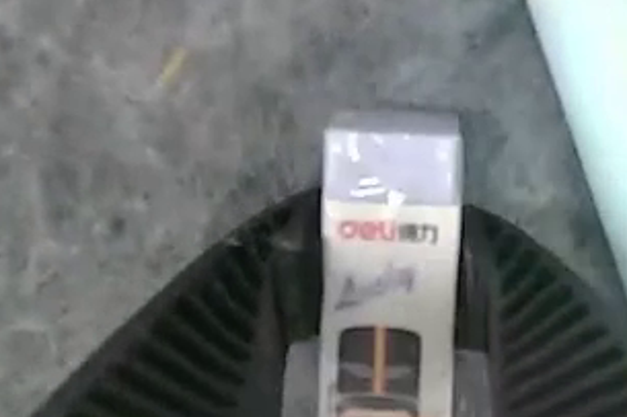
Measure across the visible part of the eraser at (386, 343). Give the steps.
Actual span ~ 1.6 cm
Opposite edges: (320, 342), (454, 345)
Apparent span = sqrt((454 - 320)**2 + (345 - 342)**2) = 134 px
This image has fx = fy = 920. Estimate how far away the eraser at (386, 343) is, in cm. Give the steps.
Depth = focal length * actual span / apparent span = 920 * 1.6 / 134 = 11.0 cm
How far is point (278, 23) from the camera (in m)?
0.114
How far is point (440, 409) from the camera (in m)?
0.115
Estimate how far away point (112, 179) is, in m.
0.116
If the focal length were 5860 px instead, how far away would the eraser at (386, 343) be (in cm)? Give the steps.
Depth = focal length * actual span / apparent span = 5860 * 1.6 / 134 = 70.0 cm
